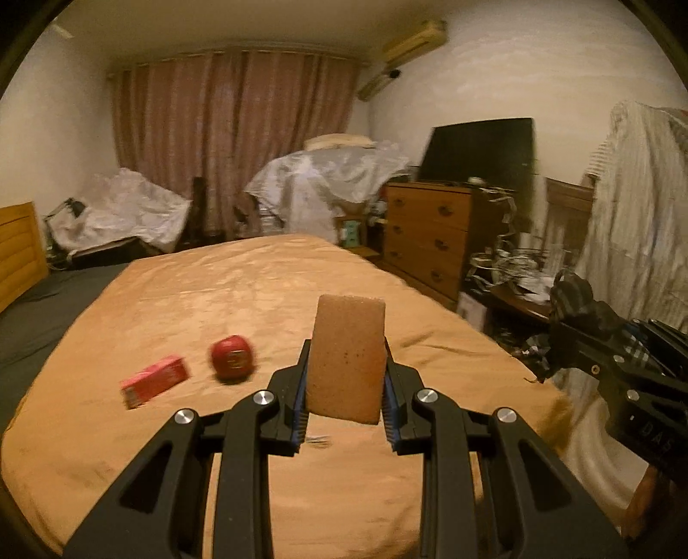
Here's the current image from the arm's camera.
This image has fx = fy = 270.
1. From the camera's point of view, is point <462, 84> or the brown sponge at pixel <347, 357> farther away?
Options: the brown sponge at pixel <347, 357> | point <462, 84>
point <462, 84>
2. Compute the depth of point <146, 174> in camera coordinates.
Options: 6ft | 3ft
6ft
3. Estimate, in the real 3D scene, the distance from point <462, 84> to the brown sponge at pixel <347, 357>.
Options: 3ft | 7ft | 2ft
7ft
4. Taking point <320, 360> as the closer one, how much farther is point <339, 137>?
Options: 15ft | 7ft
7ft
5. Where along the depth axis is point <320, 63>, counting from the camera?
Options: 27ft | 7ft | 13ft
7ft
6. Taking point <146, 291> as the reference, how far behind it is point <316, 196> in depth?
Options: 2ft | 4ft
4ft
